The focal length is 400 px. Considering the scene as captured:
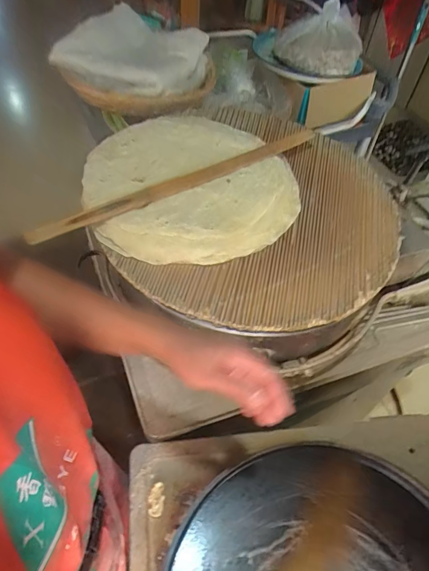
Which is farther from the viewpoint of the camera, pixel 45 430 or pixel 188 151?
pixel 188 151

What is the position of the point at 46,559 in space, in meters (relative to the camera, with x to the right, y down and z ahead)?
(-0.107, 0.175, 0.243)

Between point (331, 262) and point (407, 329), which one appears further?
point (407, 329)

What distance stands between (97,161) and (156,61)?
0.551 metres

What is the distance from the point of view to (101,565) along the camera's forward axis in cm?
40.1

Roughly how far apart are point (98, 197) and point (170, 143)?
0.733 feet

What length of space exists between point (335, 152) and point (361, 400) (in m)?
0.712

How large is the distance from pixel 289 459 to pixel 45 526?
0.555 meters

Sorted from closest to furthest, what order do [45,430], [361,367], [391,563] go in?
[45,430]
[391,563]
[361,367]

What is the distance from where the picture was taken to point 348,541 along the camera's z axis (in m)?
0.655

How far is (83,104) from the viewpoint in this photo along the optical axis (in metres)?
1.246

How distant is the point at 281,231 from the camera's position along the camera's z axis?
79.3 cm

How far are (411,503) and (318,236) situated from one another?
20.70 inches

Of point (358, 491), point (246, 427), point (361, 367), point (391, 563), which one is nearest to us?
point (391, 563)

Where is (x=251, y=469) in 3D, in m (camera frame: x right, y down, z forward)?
(0.068, 0.338, 0.712)

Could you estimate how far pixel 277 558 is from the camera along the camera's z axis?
63.0 cm

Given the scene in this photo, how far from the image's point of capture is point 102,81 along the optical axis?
1181mm

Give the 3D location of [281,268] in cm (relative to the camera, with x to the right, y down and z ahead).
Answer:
(12.5, -3.0, 75.7)

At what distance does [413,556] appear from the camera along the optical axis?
647mm

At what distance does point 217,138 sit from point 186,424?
24.11 inches

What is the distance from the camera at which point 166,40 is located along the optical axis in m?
1.247

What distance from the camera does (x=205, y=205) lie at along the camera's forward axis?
2.644 ft

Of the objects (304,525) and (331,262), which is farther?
(331,262)
